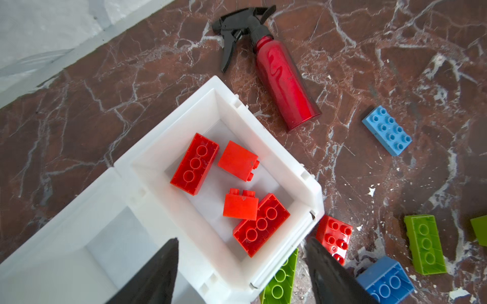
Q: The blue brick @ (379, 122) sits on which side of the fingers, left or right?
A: right
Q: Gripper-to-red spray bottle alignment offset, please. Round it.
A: right 0.05 metres; up 0.08 metres
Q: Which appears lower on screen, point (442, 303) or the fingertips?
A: point (442, 303)
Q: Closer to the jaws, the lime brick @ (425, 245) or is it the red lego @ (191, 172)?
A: the red lego
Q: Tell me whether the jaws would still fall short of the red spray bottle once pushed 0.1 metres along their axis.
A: yes
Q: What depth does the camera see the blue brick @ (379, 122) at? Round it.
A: 0.24 metres
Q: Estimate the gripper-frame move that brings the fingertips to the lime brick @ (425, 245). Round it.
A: right 0.24 metres; down 0.11 metres; forward 0.08 metres
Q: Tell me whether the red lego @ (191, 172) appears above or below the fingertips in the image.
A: above
